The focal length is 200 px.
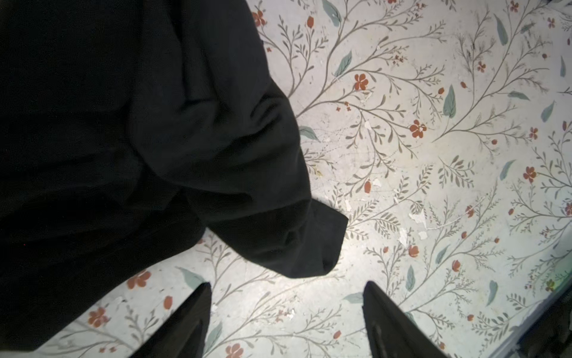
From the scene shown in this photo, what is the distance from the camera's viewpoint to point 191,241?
15.1 centimetres

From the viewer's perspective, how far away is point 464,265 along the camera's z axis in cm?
21.6

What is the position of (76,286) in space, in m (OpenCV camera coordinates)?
(-0.131, 0.063, 0.125)

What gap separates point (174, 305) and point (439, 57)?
1.087ft

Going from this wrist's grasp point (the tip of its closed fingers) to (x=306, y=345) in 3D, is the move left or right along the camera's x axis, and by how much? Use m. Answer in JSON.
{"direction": "right", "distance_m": 0.019}

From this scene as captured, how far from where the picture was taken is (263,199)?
11.2cm

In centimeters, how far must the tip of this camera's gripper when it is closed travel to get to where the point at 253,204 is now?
4.5

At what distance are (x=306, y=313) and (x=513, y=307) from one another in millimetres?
252

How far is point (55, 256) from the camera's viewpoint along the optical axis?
0.118 m

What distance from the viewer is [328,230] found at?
177 millimetres

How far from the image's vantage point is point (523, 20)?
0.236 meters

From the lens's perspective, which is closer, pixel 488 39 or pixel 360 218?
pixel 360 218

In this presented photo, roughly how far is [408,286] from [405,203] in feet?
0.256

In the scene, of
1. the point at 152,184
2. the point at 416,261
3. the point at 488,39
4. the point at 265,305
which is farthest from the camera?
the point at 488,39

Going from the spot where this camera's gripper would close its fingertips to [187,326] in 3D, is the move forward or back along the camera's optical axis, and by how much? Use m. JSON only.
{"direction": "back", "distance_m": 0.022}

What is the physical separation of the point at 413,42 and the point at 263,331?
29.4 cm

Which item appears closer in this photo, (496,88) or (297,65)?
(297,65)

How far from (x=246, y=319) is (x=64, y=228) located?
137mm

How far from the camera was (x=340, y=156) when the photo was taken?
187 mm

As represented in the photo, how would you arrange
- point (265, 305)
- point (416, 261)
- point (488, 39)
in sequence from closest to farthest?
point (265, 305) → point (416, 261) → point (488, 39)

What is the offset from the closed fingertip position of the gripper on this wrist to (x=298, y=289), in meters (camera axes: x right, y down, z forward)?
(0.012, 0.040, 0.083)

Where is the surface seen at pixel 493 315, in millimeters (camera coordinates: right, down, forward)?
(234, 143, 225)

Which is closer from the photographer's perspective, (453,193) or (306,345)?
(306,345)

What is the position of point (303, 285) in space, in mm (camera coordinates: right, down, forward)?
(15, 89, 178)

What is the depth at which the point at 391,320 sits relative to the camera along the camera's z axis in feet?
0.229

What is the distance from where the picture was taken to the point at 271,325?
172 millimetres

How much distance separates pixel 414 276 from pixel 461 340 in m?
0.093
